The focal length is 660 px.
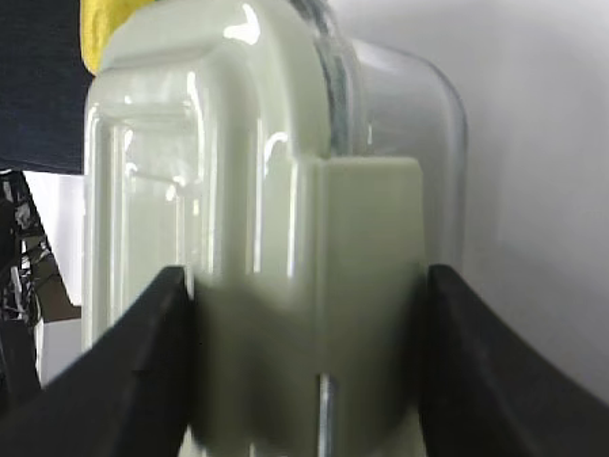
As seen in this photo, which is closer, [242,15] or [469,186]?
[242,15]

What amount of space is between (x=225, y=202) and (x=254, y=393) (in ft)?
0.093

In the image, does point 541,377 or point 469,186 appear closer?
point 541,377

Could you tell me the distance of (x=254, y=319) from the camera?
0.322 ft

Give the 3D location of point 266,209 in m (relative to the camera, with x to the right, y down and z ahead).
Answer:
(-0.005, -0.003, 0.095)

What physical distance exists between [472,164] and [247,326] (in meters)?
0.067

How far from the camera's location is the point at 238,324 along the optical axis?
101mm

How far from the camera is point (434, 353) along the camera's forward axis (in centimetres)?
10.4

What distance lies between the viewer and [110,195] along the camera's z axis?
0.147 metres

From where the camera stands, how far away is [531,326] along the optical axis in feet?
0.431

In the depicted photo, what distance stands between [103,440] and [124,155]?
0.262 feet

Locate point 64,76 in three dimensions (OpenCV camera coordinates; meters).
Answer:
(-0.127, -0.080, 0.350)

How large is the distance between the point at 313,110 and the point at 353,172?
1.0cm

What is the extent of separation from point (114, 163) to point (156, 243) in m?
0.027

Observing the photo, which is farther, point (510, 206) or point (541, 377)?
point (510, 206)

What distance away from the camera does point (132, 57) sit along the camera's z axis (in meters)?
0.136

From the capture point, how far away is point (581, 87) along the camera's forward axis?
0.116 metres

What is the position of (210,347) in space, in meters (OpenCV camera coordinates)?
(-0.015, 0.019, 0.107)

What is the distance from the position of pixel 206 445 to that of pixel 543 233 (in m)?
0.071

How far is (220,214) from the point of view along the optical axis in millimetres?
100

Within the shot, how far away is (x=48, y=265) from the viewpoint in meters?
1.994
